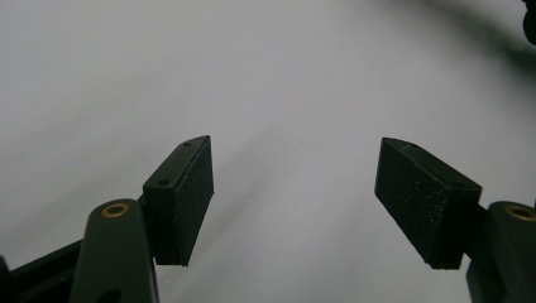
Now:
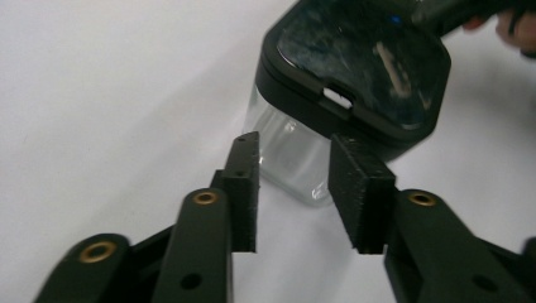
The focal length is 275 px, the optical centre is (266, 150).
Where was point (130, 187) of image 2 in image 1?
[143, 78]
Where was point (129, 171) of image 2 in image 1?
[143, 66]
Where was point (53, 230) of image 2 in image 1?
[74, 97]
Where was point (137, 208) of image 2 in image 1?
[146, 95]
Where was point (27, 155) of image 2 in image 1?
[58, 38]
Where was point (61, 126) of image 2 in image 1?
[89, 22]
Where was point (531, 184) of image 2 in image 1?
[500, 149]
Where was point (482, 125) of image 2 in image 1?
[466, 95]
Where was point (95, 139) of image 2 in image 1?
[117, 37]
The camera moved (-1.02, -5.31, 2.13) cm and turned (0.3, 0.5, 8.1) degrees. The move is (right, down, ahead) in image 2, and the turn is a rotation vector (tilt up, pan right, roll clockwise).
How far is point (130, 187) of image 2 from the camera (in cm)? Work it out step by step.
In image 1: (143, 78)
Lens distortion: small
Without the rotation = (143, 78) rotated by (-0.3, -0.5, -8.1) degrees = (131, 97)
Parallax in y = 97 − 187 = -90 px
Pixels from centre = 97 − 150 = -53 px
Depth = (focal length × move down − pixels from centre × move ahead) / parallax = (275 × (-5.31) − (-53) × 2.13) / (-90) = (-1460.25 − (-112.89)) / (-90) = -1347.36 / (-90) = 15.0 cm
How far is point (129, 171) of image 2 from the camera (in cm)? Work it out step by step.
In image 1: (143, 66)
Lens distortion: small
Without the rotation = (143, 66) rotated by (-0.3, -0.5, -8.1) degrees = (130, 86)
Parallax in y = 86 − 171 = -85 px
Pixels from centre = 86 − 150 = -64 px
Depth = (focal length × move down − pixels from centre × move ahead) / parallax = (275 × (-5.31) − (-64) × 2.13) / (-85) = (-1460.25 − (-136.32)) / (-85) = -1323.93 / (-85) = 15.6 cm
